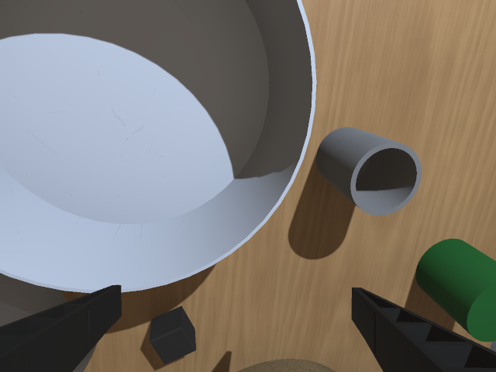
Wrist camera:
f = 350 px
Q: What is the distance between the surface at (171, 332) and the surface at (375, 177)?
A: Approx. 18.0 centimetres
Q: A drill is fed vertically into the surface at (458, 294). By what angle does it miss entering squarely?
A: Approx. 90°
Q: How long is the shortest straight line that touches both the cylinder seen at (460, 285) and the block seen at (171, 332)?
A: Approx. 19.3 centimetres
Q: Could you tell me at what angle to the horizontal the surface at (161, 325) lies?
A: Approx. 90°
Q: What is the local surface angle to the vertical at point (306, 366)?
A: Approx. 22°
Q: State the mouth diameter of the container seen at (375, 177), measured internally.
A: Approx. 3.8 centimetres
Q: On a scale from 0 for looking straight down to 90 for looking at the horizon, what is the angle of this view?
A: Approx. 22°
